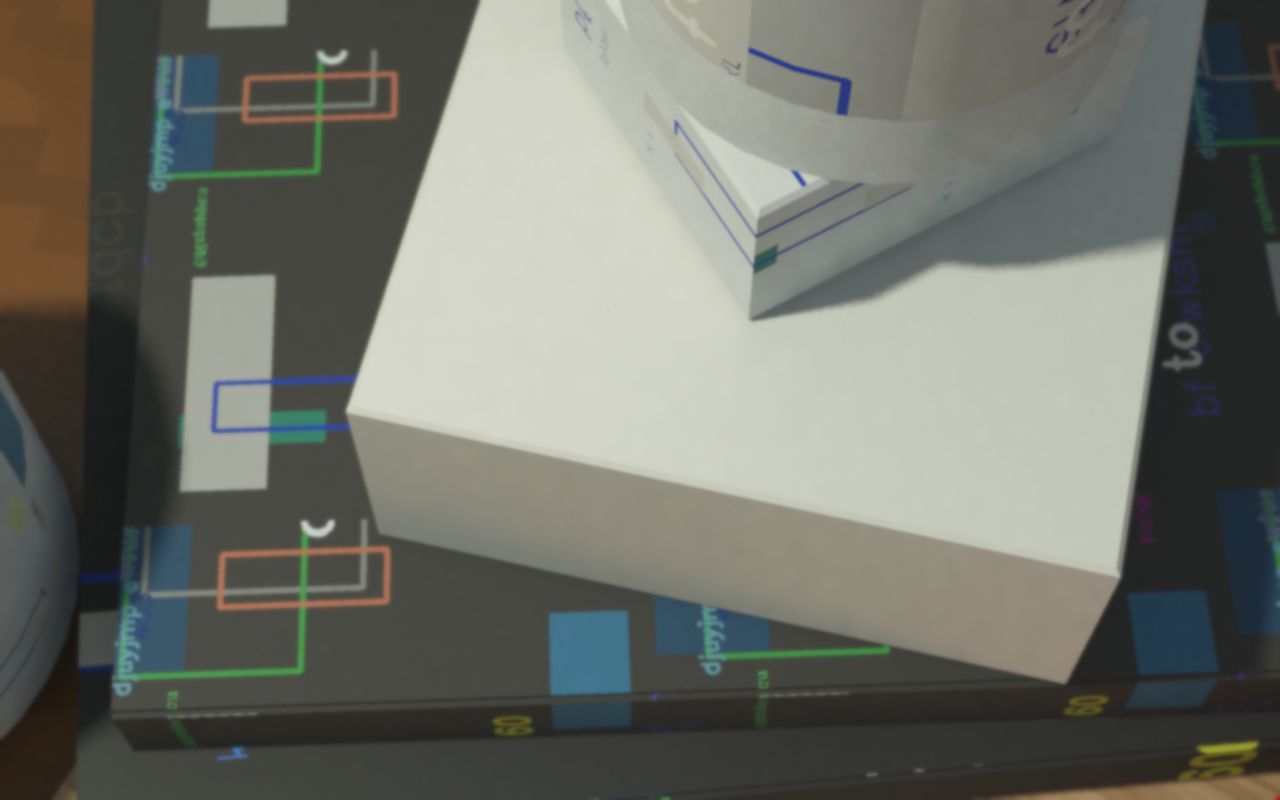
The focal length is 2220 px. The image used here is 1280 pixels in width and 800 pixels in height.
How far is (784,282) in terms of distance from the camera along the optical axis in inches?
11.91

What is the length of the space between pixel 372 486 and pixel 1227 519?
13.1 centimetres

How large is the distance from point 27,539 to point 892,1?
0.164 metres

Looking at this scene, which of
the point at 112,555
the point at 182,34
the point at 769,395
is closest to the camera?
the point at 769,395

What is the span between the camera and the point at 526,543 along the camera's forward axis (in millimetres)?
329

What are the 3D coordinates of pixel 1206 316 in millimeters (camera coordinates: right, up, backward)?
(91, 13, -358)

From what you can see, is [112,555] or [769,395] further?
[112,555]

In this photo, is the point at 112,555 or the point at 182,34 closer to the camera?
the point at 112,555

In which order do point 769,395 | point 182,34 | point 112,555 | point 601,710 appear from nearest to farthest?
1. point 769,395
2. point 601,710
3. point 112,555
4. point 182,34

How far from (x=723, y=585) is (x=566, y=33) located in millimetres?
84

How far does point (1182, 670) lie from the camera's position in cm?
33.1

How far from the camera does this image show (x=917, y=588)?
31.0cm

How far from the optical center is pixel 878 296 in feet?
1.014

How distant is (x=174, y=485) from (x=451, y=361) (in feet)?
0.210

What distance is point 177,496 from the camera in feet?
1.127

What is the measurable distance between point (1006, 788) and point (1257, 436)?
0.223 ft

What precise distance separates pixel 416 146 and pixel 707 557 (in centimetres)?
9.7

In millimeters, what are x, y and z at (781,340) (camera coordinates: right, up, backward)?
(20, 8, -306)

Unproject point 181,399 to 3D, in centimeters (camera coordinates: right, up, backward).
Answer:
(-7.3, 0.0, -35.1)

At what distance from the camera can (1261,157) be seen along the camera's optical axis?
0.371 m

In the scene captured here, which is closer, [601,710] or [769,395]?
[769,395]

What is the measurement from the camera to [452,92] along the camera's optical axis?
0.325 meters

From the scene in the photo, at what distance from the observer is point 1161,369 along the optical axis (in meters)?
0.353
